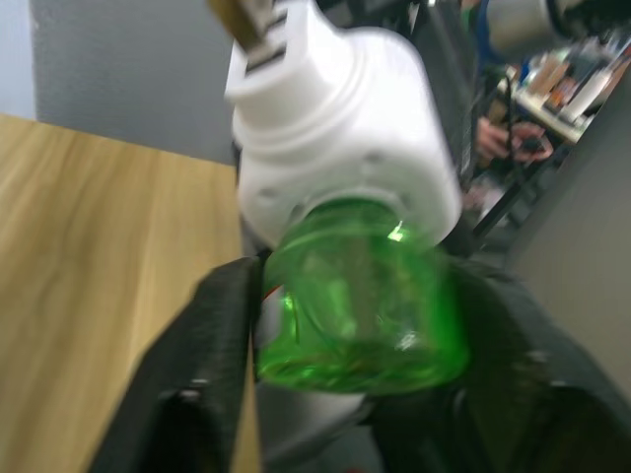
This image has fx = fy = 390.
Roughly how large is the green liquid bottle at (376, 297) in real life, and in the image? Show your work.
Physical span ≈ 4.1 cm
Edge pixels: (261, 289), (454, 303)
Span in pixels = √((454 − 261)² + (303 − 289)²) = 194 px
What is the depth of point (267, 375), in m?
0.078
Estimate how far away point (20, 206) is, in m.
0.377
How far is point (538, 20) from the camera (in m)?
0.266
